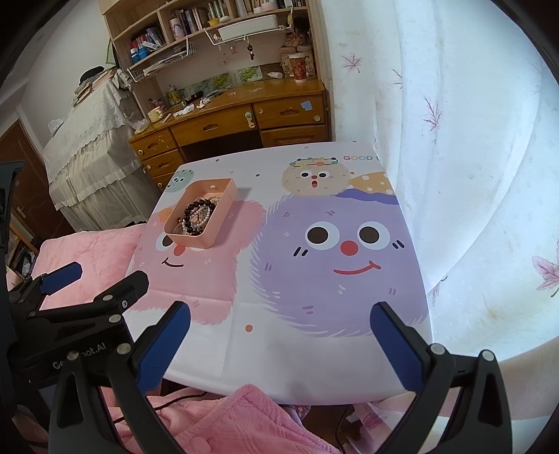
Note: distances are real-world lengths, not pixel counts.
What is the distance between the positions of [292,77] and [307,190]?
1009 mm

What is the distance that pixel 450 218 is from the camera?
0.21 m

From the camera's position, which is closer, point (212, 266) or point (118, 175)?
point (212, 266)

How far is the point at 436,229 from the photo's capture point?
0.839 feet

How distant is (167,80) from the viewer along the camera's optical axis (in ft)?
3.59

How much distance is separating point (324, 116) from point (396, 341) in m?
1.04

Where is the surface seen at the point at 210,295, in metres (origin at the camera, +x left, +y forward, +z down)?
(0.130, 0.376, 0.102)

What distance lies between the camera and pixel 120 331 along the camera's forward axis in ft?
0.25

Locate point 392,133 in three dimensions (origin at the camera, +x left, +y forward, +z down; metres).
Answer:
(-0.253, 0.392, -0.241)

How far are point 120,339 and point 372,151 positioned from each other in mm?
663

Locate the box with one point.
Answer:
(224,190)

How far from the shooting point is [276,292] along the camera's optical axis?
35.7 centimetres

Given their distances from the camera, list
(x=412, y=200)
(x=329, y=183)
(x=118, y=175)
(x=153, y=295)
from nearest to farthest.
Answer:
(x=412, y=200), (x=153, y=295), (x=329, y=183), (x=118, y=175)

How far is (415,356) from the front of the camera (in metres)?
0.06

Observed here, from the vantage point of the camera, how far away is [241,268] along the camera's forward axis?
39.8cm

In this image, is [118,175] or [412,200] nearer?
[412,200]

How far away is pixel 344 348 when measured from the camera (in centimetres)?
28.3

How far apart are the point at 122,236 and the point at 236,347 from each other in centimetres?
76.1

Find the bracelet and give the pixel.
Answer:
[196,218]
